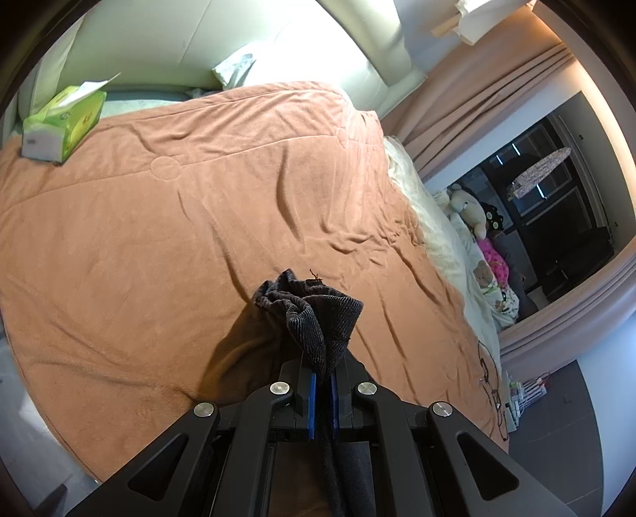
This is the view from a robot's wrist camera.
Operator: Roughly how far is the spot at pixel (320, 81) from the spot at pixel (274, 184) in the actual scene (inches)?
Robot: Approximately 11.5 inches.
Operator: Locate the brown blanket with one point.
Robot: (179, 239)
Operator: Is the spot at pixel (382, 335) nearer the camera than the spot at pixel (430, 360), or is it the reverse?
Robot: The spot at pixel (382, 335) sits closer.
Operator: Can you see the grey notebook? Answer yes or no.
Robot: no
